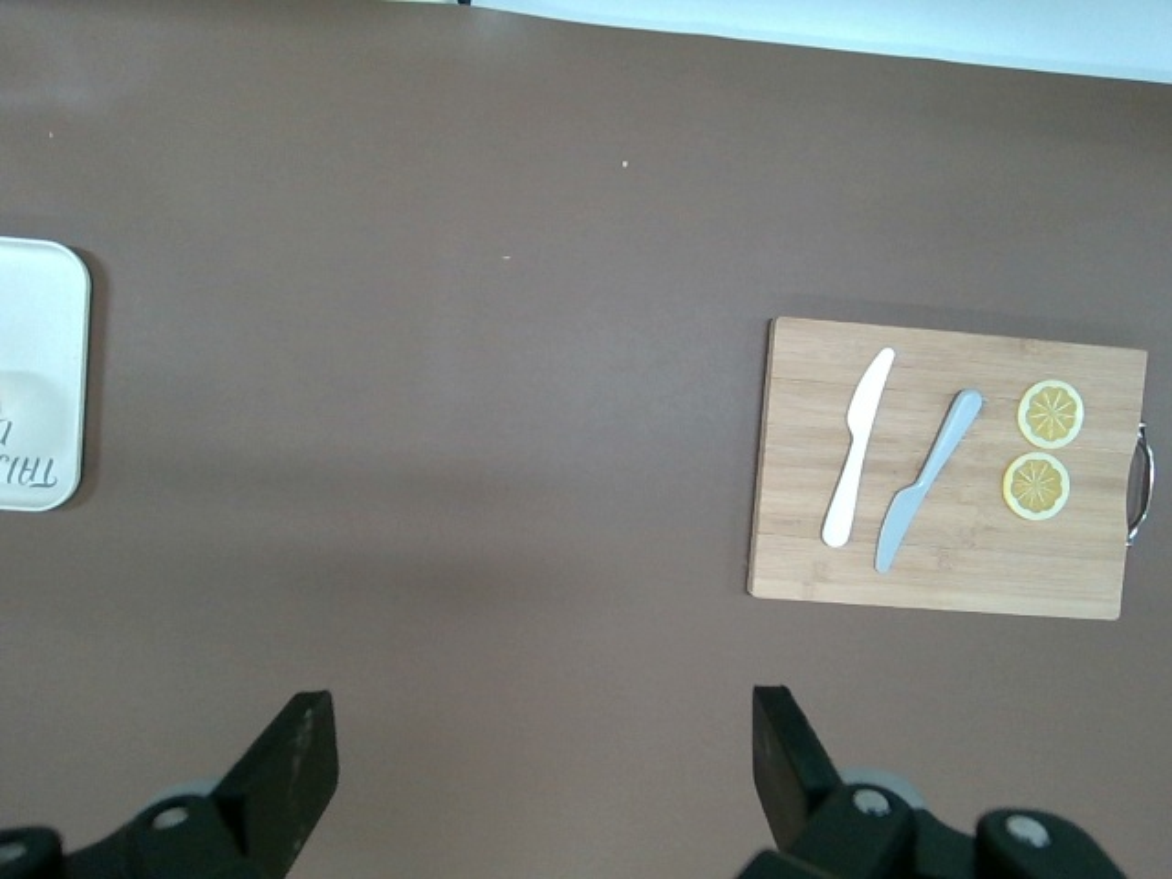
How wide does the wooden cutting board at <971, 557> measure? Reply in plain English. Answer: Maybe 32.4 cm.
Give the 3D distance separating the wooden cutting board at <971, 557> and the white knife at <865, 403>. Reply in plain English. Answer: Roughly 16.4 cm in a straight line.
